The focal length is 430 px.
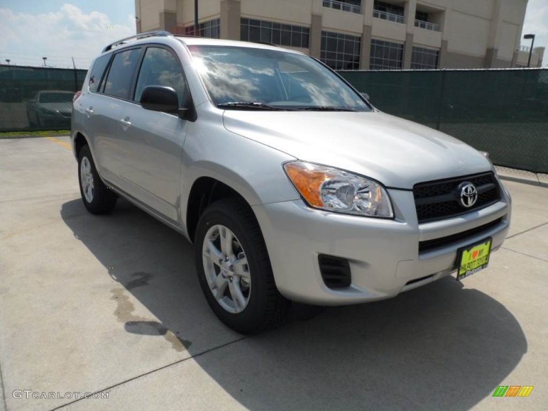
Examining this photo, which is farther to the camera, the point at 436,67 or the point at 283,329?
the point at 436,67

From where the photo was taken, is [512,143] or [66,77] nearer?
[512,143]

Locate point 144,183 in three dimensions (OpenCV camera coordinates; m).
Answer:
(-1.06, -0.18, 3.50)

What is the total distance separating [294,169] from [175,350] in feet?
4.16

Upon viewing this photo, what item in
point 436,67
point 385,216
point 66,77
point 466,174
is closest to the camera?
point 385,216

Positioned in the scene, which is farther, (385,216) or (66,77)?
(66,77)

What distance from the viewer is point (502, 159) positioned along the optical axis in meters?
8.59

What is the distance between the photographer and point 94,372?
7.50 ft

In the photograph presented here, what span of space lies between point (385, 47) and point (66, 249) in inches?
1576

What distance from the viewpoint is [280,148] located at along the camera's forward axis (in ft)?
7.61

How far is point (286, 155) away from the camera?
2.26 m

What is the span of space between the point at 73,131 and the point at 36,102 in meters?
9.44

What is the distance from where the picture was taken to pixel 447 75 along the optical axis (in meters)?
9.16

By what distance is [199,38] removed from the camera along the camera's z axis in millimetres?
3533

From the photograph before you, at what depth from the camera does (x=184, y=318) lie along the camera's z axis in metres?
2.84

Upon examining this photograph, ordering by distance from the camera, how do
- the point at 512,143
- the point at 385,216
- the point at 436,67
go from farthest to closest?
the point at 436,67, the point at 512,143, the point at 385,216

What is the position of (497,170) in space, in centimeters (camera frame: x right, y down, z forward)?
(452, -71, 864)

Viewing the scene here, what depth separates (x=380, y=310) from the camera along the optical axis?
9.86 ft

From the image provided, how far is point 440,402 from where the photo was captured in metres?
2.14

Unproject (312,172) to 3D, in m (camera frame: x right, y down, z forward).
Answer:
(0.19, -0.17, 2.17)

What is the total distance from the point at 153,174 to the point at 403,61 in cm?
4171

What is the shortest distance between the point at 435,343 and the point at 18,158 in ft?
28.4

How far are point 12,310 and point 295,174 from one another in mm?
2156
